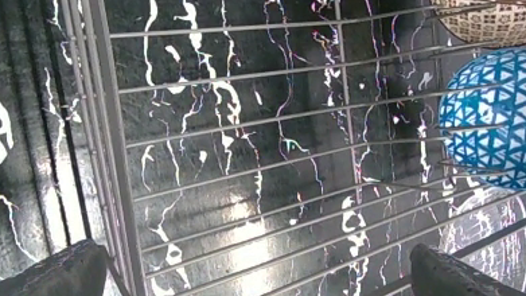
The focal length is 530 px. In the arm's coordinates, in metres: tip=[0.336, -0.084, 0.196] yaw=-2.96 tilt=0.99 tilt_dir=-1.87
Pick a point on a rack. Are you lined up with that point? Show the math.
Rack: at (245, 207)
Going straight down, the gripper lands at: (75, 207)
Gap right in the picture ≈ 0.116 m
Gap up in the picture ≈ -0.004 m
Picture right, in the arm's axes = (cos(yaw), sin(yaw)) = (cos(-2.96), sin(-2.96)) = (-0.984, -0.181)
Picture up, in the arm's axes = (-sin(yaw), cos(yaw)) = (0.181, -0.984)
Move = gap right × picture right + gap up × picture up = 0.116 × (-0.984, -0.181) + (-0.004) × (0.181, -0.984) = (-0.115, -0.017) m
Goal = tip + move = (0.336, -0.084) + (-0.115, -0.017) = (0.221, -0.101) m
Length of the move = √((-0.115)² + (-0.017)²) = 0.116 m
Lined up (within 0.02 m)? 0.116 ≥ 0.02, so no
